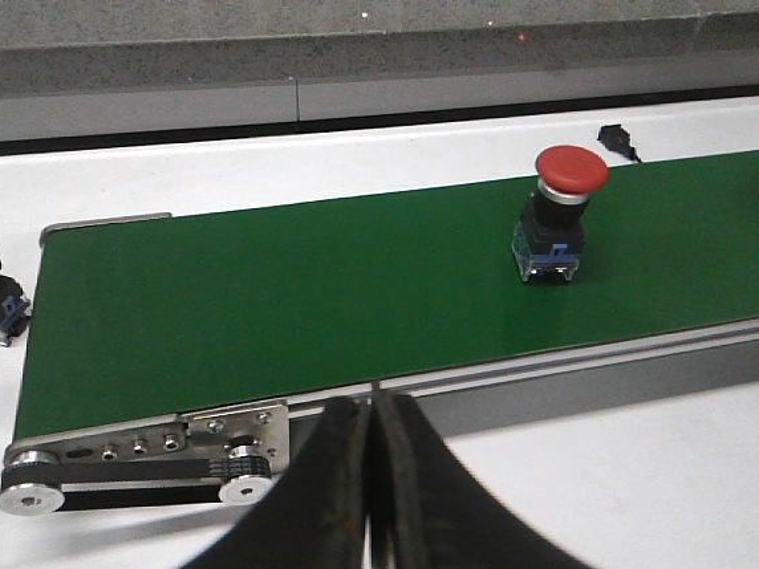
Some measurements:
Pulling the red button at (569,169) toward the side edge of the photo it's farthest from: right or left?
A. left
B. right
A
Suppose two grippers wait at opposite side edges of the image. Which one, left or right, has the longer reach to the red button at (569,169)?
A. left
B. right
A
